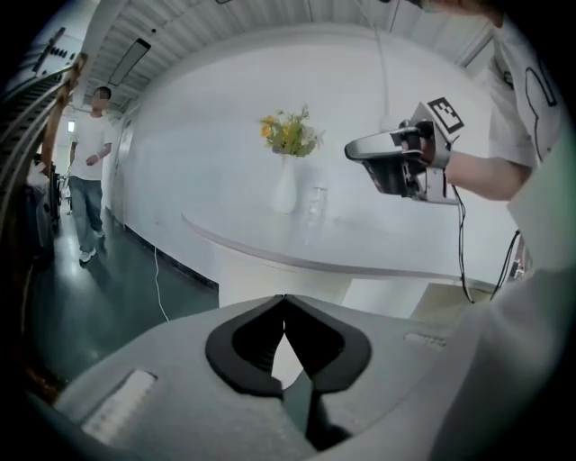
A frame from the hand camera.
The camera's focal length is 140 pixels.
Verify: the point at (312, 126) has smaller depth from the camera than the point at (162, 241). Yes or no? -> yes
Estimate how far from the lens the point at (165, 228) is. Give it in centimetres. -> 104.4
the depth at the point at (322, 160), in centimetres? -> 66.7
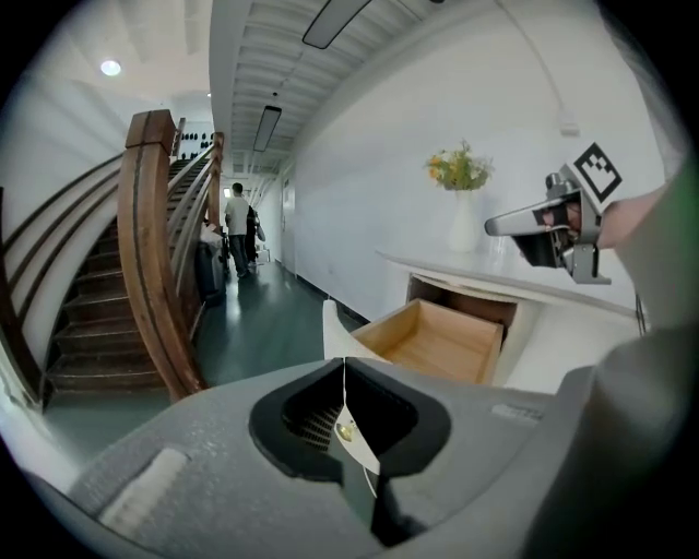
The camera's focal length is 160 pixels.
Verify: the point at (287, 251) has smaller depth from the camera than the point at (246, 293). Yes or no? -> no
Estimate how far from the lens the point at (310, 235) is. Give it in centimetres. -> 212.1
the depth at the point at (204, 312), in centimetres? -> 132.9
